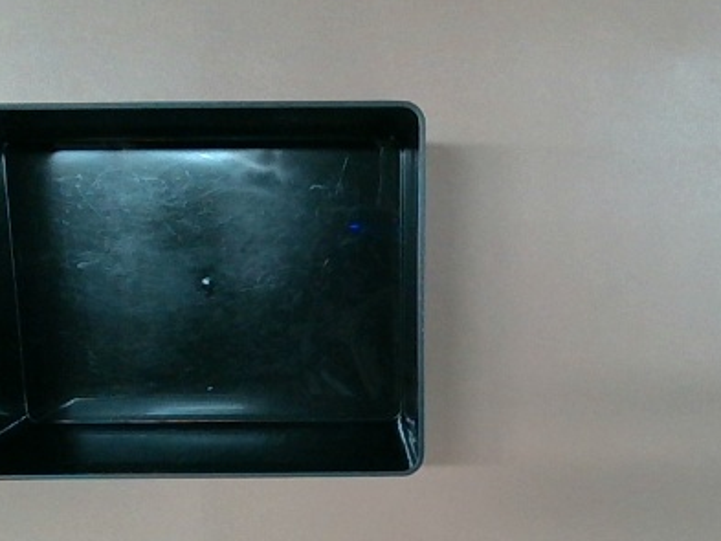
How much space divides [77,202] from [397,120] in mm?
255

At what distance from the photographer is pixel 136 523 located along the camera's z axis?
566 millimetres

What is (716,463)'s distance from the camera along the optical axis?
0.56 metres

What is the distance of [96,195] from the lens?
55.1 cm

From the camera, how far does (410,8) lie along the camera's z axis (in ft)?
1.77

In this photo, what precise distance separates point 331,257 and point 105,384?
8.05 inches

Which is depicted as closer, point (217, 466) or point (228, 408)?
point (217, 466)

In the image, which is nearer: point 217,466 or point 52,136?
point 217,466

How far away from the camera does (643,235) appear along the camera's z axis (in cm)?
54.7

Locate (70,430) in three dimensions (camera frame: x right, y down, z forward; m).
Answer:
(-0.224, 0.124, 0.547)

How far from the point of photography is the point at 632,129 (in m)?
0.54

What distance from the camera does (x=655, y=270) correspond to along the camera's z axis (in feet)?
1.80

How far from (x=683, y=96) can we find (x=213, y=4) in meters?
0.36

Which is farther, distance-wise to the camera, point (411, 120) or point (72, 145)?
point (72, 145)

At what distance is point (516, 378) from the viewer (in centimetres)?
55.4

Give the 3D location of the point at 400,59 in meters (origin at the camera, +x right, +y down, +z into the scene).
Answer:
(0.030, -0.155, 0.542)

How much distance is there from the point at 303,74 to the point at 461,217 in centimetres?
15.9

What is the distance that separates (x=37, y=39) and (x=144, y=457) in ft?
1.04

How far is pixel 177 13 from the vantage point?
21.40 inches

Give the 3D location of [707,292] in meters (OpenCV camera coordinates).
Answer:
(0.273, 0.017, 0.548)

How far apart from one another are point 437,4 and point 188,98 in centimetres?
19.7
